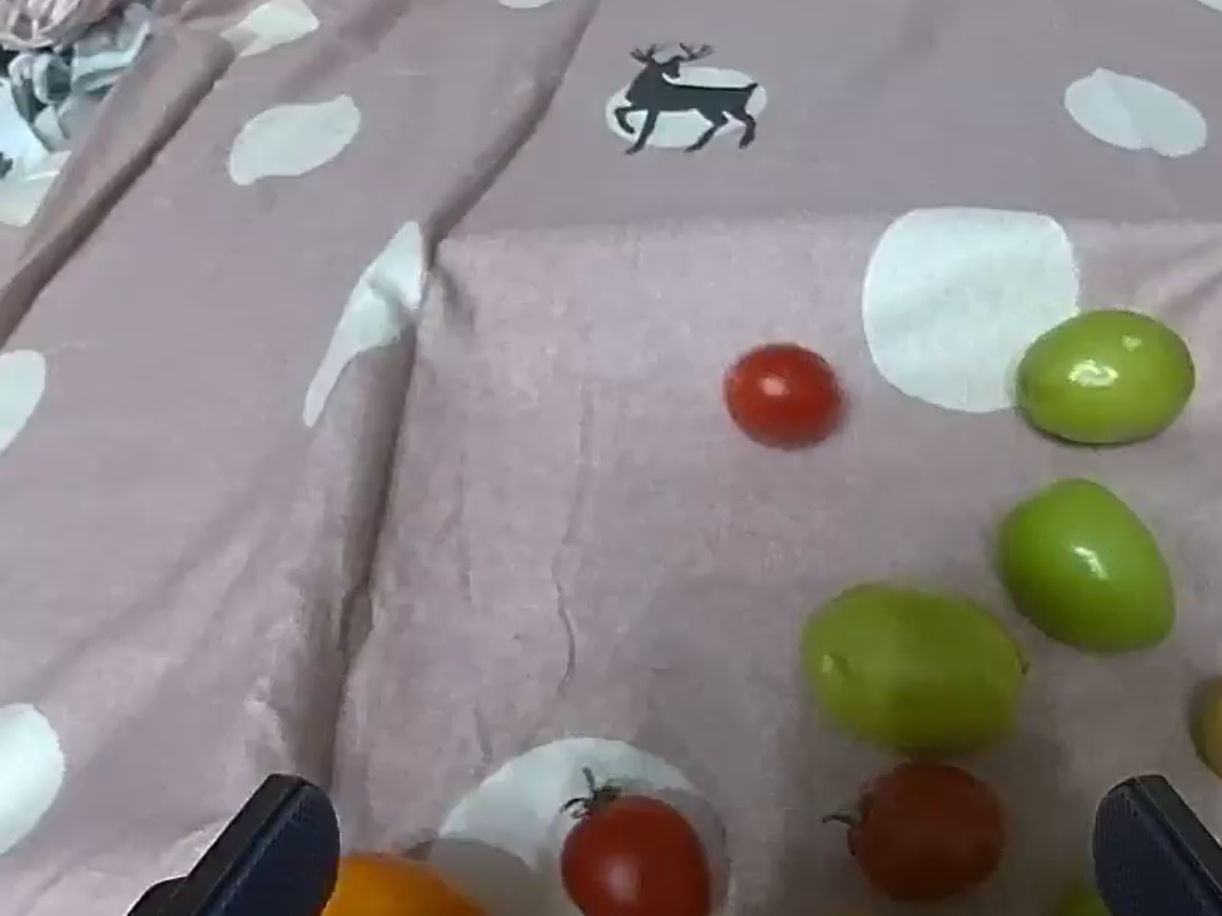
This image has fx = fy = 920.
Sweeping upward from the bottom border of the picture, would the tomato at (781, 391) be reached after the green fruit at (921, 671)?
Answer: yes
If this photo were flipped upside down, would the tomato at (781, 391) appear above the green fruit at (921, 671)?
Answer: no
